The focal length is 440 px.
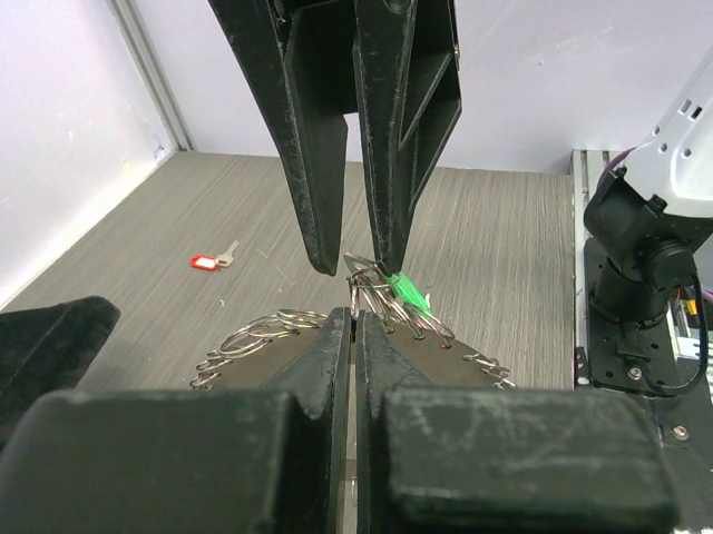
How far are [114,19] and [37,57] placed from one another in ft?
0.534

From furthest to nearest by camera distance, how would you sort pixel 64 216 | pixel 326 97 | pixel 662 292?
pixel 64 216 → pixel 662 292 → pixel 326 97

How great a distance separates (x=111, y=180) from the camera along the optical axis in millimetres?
751

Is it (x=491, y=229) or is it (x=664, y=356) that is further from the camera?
(x=491, y=229)

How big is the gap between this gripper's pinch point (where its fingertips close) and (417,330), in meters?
0.026

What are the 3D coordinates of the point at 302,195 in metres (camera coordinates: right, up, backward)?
(-0.017, 0.024, -0.140)

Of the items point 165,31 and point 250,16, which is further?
point 165,31

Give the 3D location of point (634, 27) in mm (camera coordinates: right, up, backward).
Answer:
(347, 303, -539)

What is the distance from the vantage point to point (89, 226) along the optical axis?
2.290 ft

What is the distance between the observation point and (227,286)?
55.6cm

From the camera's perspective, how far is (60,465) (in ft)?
0.100

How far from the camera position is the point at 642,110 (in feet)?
1.978

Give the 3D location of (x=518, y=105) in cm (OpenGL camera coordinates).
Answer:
(24.1, 24.4, -64.6)

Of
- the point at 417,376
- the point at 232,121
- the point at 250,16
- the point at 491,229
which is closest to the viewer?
the point at 417,376

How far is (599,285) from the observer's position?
430 mm

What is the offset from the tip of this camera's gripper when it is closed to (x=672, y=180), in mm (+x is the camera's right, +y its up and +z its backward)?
(231, 81, -164)

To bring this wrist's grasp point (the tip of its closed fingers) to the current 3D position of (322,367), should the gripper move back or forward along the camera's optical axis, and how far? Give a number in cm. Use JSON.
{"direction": "back", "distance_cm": 5.8}

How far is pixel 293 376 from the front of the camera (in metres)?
0.087

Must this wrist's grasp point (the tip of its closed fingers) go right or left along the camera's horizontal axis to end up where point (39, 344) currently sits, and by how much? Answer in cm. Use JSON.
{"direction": "left", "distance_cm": 25.8}

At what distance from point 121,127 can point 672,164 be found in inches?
31.47

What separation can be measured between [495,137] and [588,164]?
5.66 inches

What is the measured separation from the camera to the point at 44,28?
2.014 ft

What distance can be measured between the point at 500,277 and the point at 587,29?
1.142ft

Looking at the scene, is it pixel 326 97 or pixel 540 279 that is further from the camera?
pixel 540 279

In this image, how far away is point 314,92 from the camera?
14.9 cm

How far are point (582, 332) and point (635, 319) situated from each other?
1.90 inches

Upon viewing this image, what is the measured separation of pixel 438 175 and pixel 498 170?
90 millimetres
